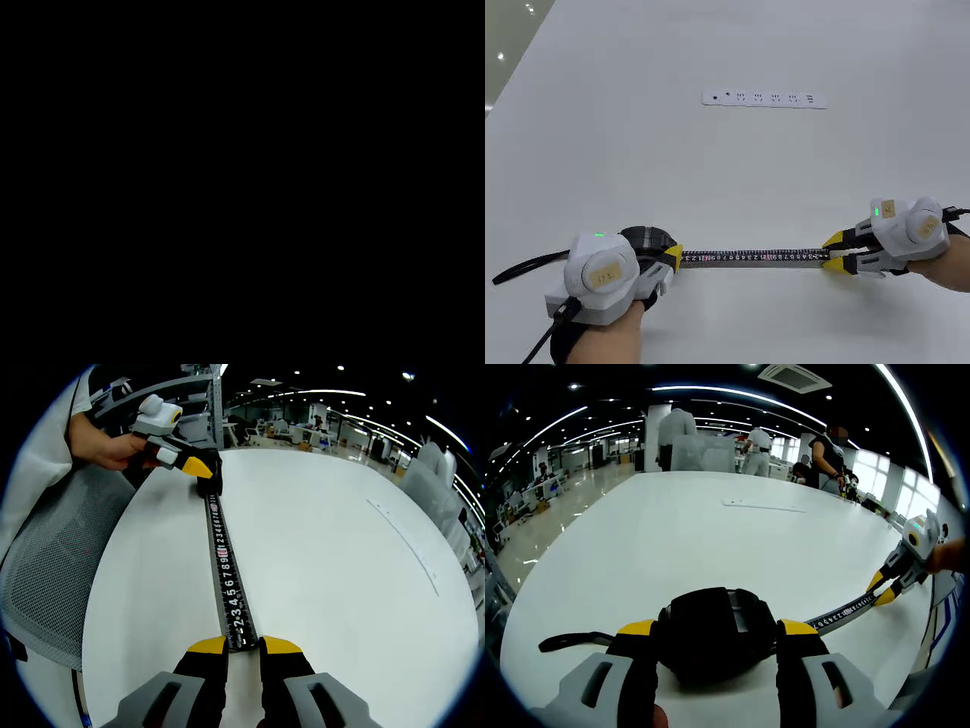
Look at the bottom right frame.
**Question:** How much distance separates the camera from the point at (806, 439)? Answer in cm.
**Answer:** 477.1 cm

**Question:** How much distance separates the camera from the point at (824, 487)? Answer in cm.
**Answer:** 115.0 cm

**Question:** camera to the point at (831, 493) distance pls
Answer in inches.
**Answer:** 46.0 in

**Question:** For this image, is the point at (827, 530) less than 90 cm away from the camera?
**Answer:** Yep

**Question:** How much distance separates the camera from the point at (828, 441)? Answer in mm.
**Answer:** 1040 mm

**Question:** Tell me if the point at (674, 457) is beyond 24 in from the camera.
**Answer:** Yep

